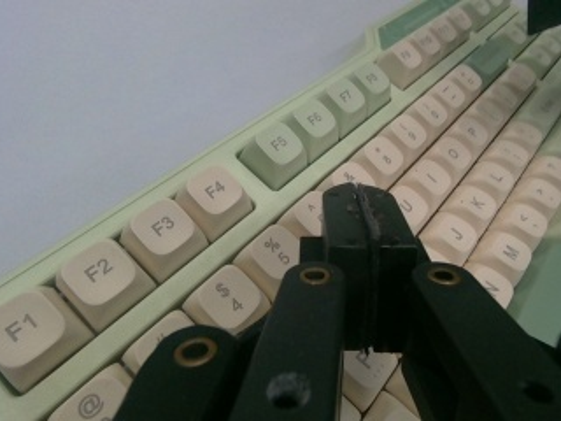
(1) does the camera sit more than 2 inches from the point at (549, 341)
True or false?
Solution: true
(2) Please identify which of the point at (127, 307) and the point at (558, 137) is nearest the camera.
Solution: point at (127, 307)
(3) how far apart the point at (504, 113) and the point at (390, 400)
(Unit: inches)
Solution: 5.5
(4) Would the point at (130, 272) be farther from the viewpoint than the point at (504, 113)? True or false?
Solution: false
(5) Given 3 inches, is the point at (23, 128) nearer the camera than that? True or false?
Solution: false
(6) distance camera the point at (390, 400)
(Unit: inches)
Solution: 3.9
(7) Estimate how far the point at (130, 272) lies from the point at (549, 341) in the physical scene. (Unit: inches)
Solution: 5.0
